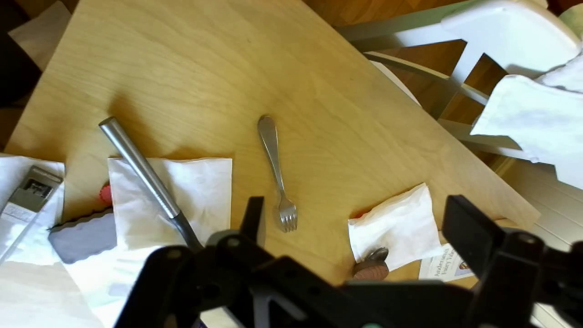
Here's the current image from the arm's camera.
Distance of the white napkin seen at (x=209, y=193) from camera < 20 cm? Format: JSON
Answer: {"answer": false}
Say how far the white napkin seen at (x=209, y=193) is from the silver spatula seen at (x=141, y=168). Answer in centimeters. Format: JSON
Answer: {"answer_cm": 10}
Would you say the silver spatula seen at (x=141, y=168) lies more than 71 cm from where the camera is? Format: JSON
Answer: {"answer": false}
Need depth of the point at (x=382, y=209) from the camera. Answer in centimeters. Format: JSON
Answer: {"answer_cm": 59}
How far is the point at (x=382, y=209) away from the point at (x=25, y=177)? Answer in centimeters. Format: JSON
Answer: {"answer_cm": 53}
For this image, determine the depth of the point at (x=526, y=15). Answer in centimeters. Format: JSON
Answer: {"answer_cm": 38}
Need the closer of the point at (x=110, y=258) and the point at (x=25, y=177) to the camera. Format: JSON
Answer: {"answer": "point at (x=25, y=177)"}
